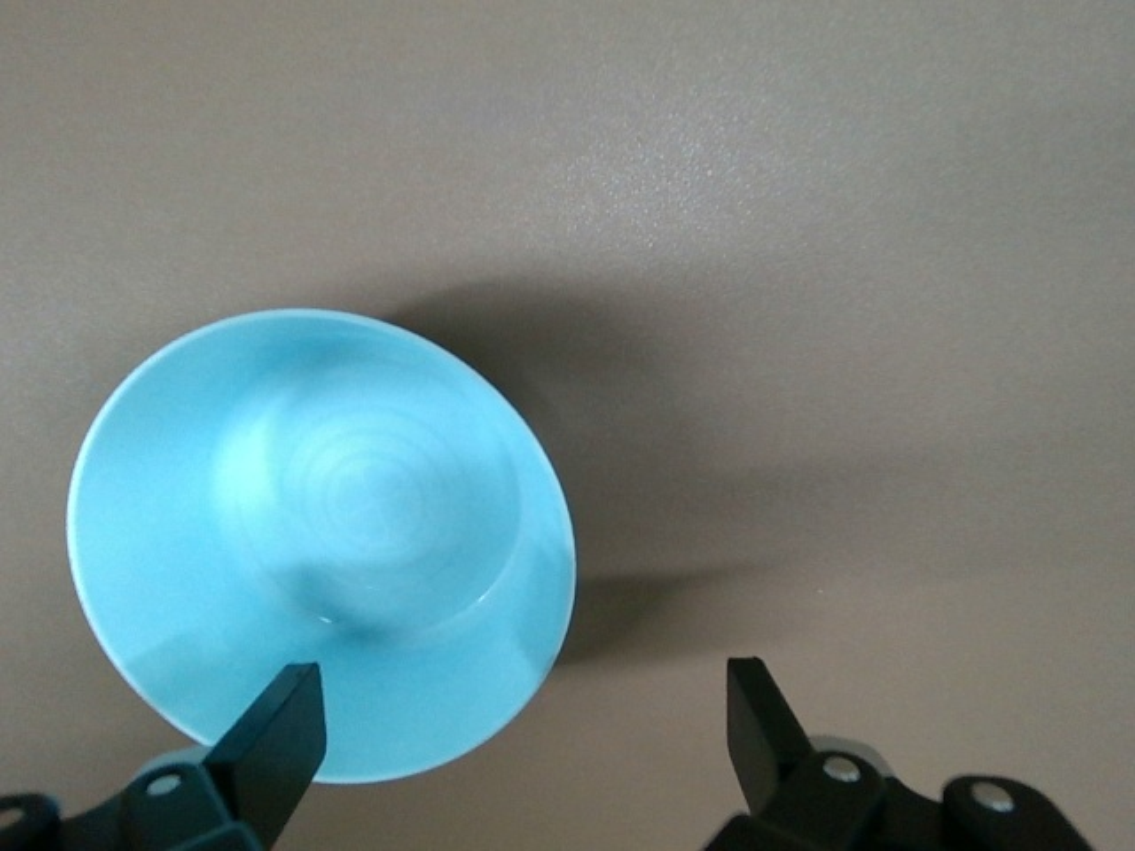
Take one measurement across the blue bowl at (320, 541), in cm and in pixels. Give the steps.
Physical size ≈ 12.0 cm
Opposite edges: (75, 463), (568, 622)
Size in the image = √((568 - 75)² + (622 - 463)²) = 518 px
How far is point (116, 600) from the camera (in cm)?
16.4
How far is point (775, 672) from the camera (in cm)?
21.2
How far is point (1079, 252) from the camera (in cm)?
18.0
